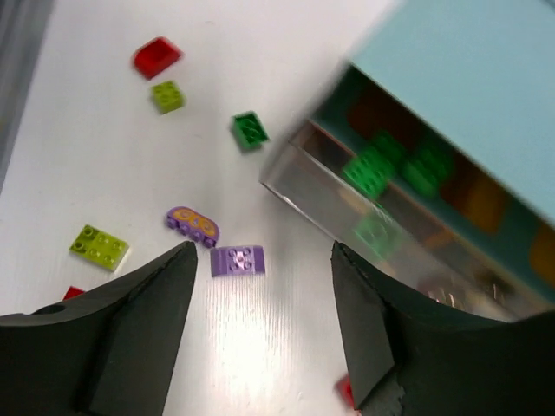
How far across, left or right, is the green brick @ (105,250) from the jaws in meters?

left 0.176 metres

Report the distance the green brick @ (105,250) lies ahead of the fingertips along the gripper's heading. Give it in meters.

0.111 metres

